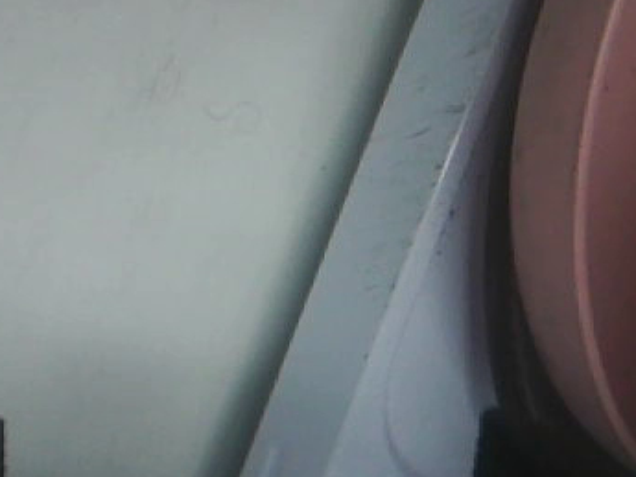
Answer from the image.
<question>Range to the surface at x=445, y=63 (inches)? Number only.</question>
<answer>9.2</answer>
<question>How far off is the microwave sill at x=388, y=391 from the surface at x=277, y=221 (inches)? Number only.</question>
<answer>2.1</answer>
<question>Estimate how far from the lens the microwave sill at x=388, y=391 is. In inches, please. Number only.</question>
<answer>9.1</answer>
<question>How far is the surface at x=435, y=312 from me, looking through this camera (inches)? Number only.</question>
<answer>9.4</answer>
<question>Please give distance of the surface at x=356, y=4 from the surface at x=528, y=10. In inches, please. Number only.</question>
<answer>1.9</answer>
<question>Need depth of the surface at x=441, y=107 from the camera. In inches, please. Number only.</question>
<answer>9.1</answer>
